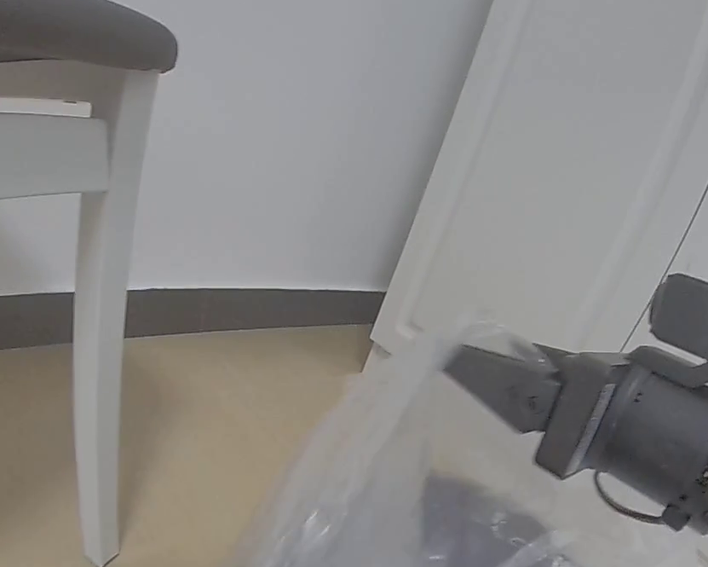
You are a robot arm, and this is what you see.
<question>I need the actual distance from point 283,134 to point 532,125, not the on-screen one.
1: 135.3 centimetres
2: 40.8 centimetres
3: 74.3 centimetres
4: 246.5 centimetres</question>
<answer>2</answer>
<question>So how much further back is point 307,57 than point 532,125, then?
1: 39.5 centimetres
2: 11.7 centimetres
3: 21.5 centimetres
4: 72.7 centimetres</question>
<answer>2</answer>
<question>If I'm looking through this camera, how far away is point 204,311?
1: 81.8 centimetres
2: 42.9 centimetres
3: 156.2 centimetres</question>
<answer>1</answer>
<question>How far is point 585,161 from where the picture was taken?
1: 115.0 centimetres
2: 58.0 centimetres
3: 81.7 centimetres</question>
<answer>2</answer>
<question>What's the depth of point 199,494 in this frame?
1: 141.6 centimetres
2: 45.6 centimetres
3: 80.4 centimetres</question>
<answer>2</answer>
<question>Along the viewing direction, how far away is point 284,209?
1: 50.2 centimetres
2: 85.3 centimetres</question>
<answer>2</answer>
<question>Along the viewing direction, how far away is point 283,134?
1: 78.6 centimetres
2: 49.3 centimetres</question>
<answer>1</answer>
